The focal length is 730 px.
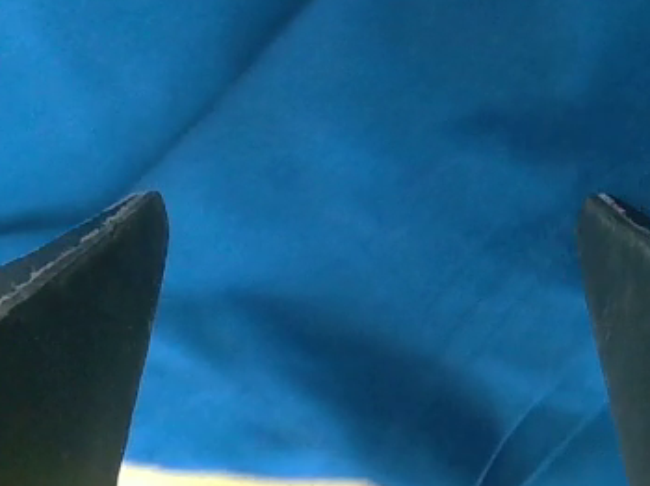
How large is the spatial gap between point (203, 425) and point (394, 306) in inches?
3.17

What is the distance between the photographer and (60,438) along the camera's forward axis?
10.2 centimetres

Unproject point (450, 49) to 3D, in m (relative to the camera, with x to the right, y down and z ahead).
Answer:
(0.029, -0.045, 0.162)

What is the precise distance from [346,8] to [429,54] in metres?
0.02

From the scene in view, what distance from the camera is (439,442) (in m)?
0.20

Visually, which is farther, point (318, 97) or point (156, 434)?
point (156, 434)

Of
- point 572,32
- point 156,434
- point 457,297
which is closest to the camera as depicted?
point 572,32

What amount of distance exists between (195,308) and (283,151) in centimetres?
5.5

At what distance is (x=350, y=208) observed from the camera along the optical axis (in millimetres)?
187

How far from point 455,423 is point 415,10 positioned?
0.11 metres

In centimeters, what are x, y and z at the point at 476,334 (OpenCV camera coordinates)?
(4.0, 2.4, 19.1)

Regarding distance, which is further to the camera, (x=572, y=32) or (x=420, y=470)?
(x=420, y=470)

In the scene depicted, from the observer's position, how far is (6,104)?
0.721 ft

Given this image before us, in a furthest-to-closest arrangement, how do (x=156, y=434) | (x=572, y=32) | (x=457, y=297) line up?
(x=156, y=434) > (x=457, y=297) > (x=572, y=32)

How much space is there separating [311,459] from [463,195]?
9.9cm

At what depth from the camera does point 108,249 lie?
116 millimetres

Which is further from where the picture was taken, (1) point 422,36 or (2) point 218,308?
(2) point 218,308

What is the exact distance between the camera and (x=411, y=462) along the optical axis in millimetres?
205

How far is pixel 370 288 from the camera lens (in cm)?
19.7

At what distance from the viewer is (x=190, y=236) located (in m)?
0.20

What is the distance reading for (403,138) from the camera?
6.84 inches

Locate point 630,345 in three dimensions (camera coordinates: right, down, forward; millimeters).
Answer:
(52, 17, 119)
